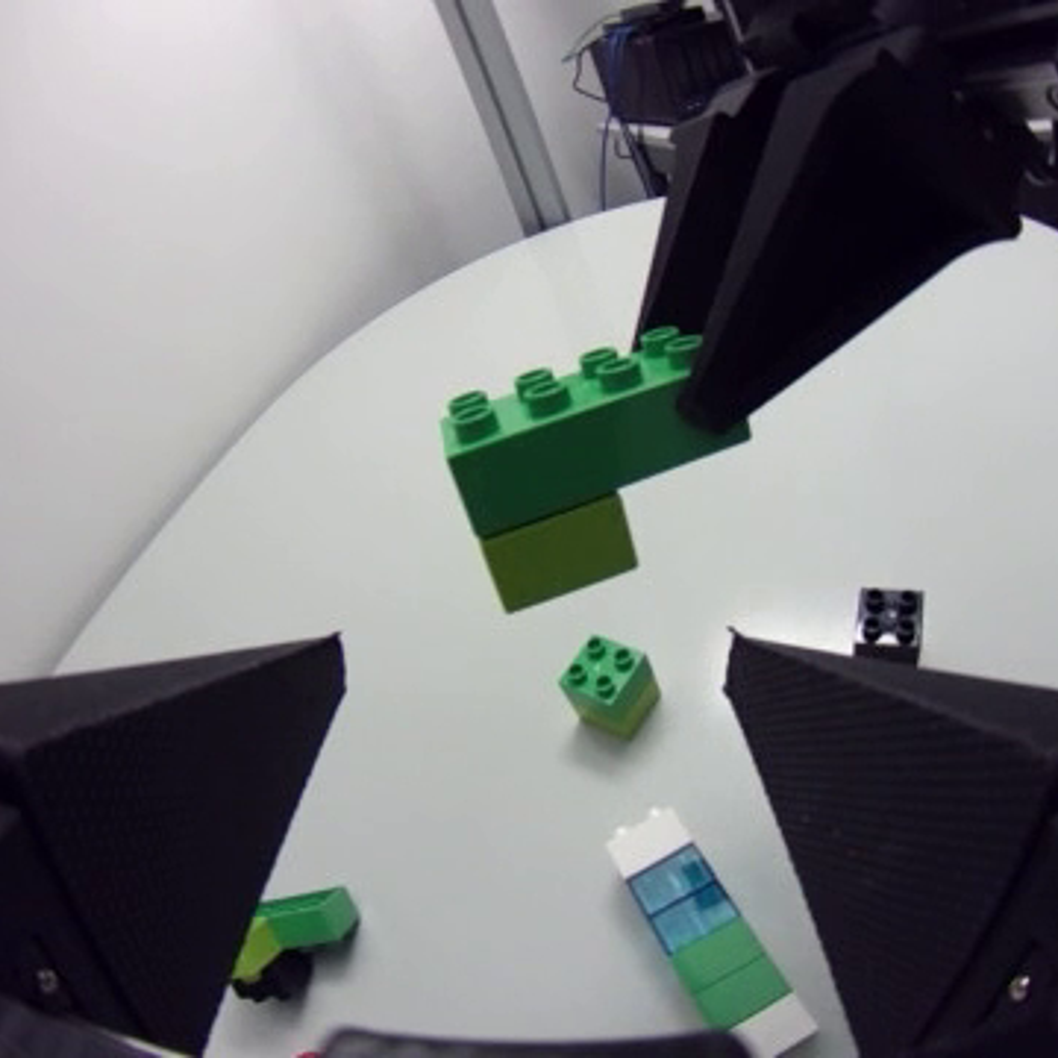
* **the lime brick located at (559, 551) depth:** 14.0 cm
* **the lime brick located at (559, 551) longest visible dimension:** 3.1 cm
